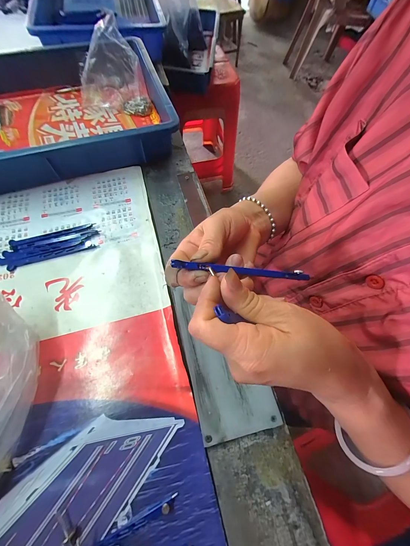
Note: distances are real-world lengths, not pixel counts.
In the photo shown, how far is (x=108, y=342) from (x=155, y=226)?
187 mm

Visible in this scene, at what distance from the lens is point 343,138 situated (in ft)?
0.746

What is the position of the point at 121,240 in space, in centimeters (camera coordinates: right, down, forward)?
(-13.2, -5.3, 36.6)

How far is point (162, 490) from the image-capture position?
0.843 feet

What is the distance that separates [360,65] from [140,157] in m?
0.329

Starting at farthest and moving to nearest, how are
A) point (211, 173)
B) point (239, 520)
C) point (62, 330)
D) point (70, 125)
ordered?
point (211, 173), point (70, 125), point (62, 330), point (239, 520)

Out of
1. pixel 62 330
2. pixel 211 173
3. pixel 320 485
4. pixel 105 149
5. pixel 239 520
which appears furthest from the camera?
pixel 211 173

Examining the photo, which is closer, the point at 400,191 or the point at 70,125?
the point at 400,191

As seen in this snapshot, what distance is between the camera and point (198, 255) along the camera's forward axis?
0.634ft

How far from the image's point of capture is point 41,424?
27.2 centimetres

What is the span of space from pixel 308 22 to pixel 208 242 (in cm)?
223.9

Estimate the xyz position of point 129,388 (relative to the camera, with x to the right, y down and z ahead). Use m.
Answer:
(-0.092, 0.139, 0.289)

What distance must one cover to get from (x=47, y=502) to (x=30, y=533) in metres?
0.025

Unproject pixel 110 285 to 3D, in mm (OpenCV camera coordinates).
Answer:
(-138, 16, 338)

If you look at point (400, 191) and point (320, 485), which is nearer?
point (400, 191)

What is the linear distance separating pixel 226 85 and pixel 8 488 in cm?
107.8

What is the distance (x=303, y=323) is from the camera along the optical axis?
15.5cm

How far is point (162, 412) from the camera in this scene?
283 mm

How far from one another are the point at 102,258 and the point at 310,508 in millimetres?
395

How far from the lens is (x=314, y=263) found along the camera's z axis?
0.728 ft

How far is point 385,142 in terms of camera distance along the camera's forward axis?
0.180 meters

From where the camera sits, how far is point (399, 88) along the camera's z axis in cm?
17.2

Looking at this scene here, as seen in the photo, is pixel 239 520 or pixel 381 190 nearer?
pixel 381 190
